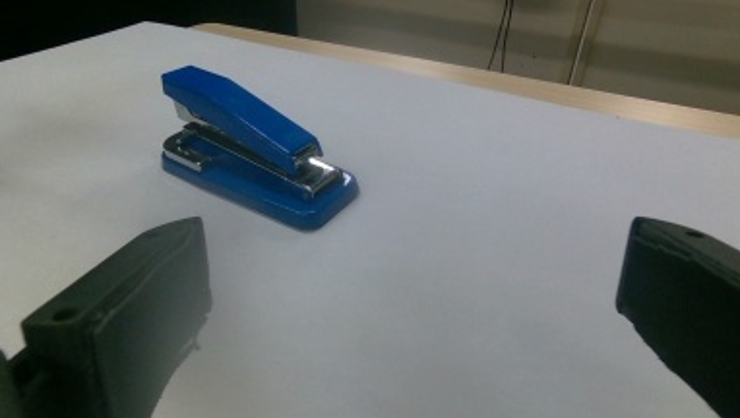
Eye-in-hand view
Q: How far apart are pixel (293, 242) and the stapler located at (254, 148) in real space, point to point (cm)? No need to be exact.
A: 6 cm or so.
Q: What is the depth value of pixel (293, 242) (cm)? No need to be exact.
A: The camera is 22 cm from pixel (293, 242).
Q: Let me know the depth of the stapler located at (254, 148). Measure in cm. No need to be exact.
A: Somewhere near 23 cm.
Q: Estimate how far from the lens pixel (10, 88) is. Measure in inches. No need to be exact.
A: Estimated at 16 in.
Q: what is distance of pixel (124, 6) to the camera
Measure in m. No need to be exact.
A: The camera is 0.87 m from pixel (124, 6).
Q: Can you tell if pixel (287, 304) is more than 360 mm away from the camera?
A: no
